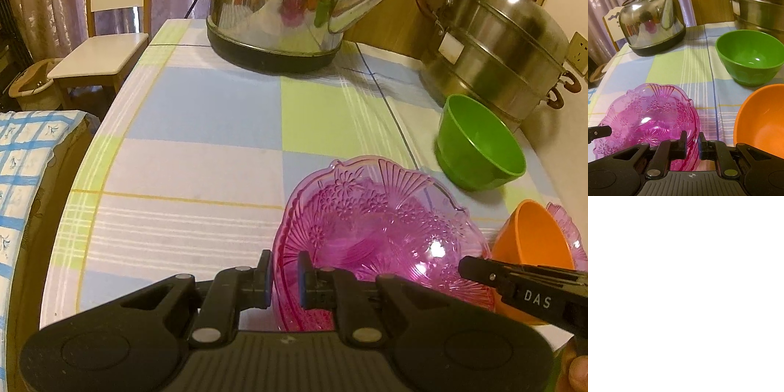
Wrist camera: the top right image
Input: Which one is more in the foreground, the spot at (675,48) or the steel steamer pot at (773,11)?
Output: steel steamer pot at (773,11)
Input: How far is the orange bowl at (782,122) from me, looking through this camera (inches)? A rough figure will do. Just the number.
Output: 6
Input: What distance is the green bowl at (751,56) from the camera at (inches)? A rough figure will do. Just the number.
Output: 11
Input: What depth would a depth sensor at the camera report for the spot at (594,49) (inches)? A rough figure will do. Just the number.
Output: 60
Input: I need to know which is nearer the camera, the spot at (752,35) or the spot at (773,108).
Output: spot at (773,108)
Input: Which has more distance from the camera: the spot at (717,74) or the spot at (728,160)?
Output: spot at (717,74)
